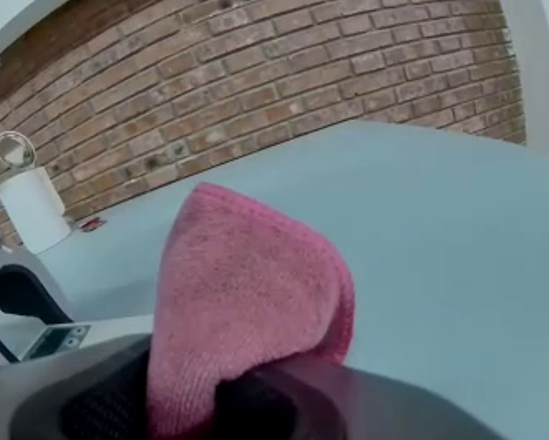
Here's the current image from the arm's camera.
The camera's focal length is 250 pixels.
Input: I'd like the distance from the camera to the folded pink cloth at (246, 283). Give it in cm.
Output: I'd estimate 9.2 cm.
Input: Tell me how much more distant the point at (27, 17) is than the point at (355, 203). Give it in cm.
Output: About 5.2 cm further away.
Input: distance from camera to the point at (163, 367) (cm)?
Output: The point at (163, 367) sits about 7.4 cm away.
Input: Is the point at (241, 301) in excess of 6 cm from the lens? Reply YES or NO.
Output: YES.
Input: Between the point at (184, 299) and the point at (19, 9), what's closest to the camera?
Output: The point at (184, 299) is the nearer one.
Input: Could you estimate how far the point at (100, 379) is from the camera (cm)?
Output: About 5.3 cm from the camera.
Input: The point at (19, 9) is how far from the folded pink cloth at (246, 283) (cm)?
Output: I get 89.8 cm.
